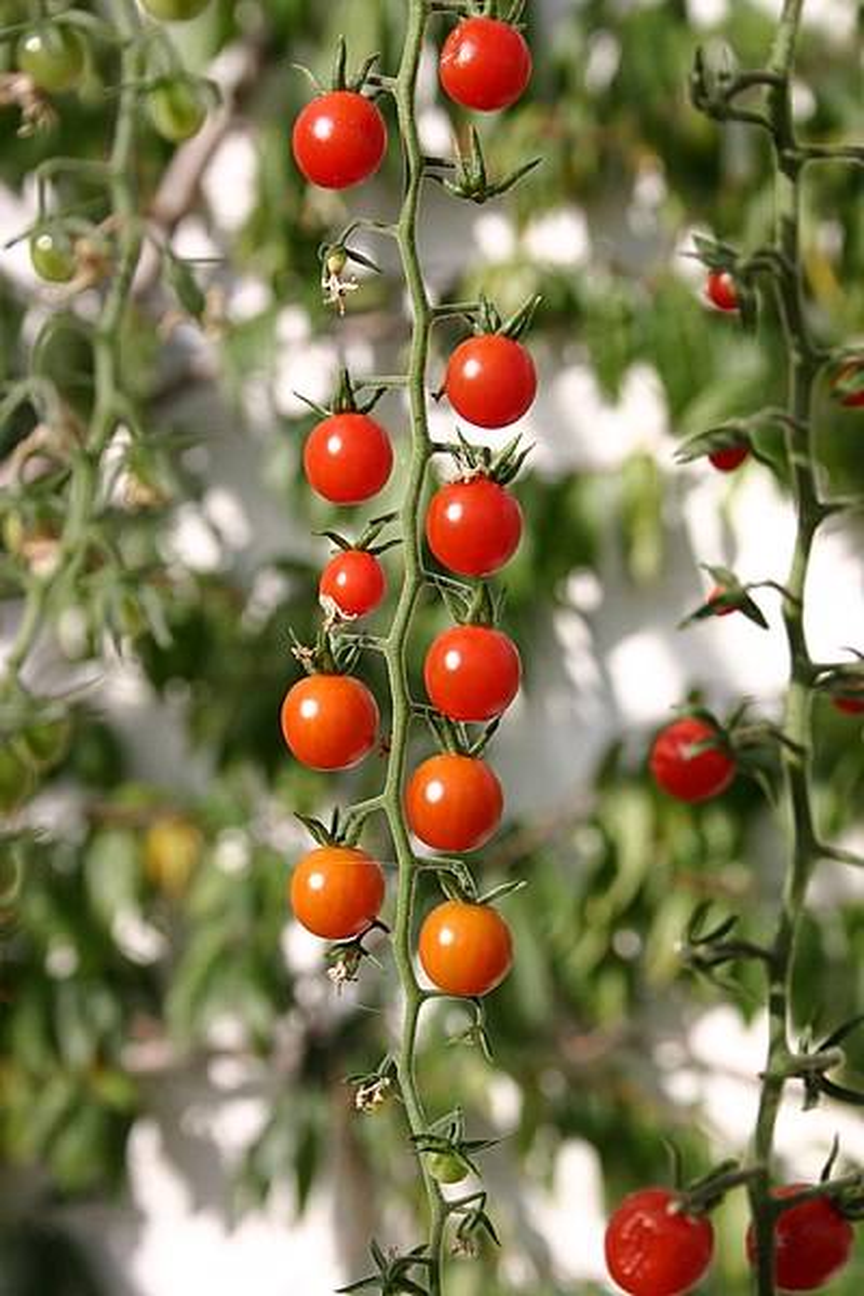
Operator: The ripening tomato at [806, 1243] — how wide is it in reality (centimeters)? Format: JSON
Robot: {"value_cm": 2.5}
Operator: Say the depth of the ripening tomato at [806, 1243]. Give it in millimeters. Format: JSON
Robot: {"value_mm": 654}
